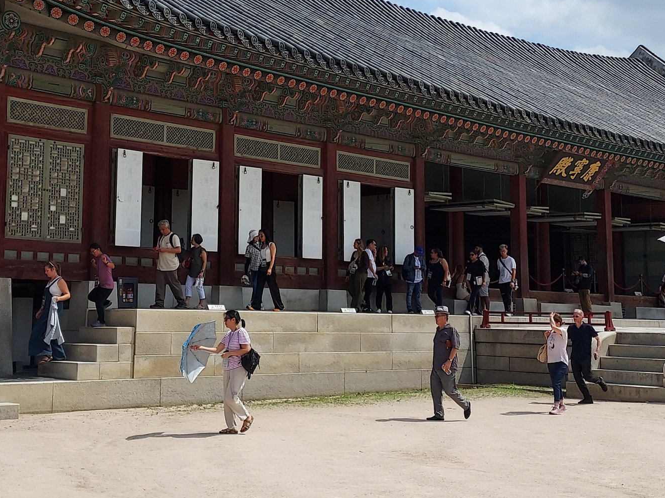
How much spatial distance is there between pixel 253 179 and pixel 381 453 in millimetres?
8460

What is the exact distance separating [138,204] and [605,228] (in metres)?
13.5

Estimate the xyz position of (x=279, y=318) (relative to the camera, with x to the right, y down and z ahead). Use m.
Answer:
(-0.87, 1.11, 17.06)

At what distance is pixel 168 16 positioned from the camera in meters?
15.4

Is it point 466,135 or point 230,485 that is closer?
point 230,485

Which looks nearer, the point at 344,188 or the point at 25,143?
the point at 25,143

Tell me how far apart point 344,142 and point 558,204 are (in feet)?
31.6

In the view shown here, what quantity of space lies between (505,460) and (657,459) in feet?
5.99

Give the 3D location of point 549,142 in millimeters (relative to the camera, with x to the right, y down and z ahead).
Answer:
(4819, -2404, 23729)

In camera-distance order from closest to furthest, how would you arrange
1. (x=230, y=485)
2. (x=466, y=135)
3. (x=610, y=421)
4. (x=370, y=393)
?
(x=230, y=485), (x=610, y=421), (x=370, y=393), (x=466, y=135)

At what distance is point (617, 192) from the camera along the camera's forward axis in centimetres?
2796

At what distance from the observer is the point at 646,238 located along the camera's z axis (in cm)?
2988

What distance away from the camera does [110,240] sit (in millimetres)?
17053

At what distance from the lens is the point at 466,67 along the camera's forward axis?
26403mm

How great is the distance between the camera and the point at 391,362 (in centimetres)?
1872

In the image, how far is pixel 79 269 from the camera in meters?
16.5

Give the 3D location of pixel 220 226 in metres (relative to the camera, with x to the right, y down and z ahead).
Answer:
(-1.99, -0.40, 18.64)

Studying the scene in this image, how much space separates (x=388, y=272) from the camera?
68.2ft

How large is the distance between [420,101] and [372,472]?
11.0m

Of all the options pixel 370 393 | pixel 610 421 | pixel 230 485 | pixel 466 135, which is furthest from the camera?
pixel 466 135

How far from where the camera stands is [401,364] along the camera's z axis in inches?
743

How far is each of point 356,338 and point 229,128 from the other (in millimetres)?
4352

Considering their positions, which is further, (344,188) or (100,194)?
(344,188)
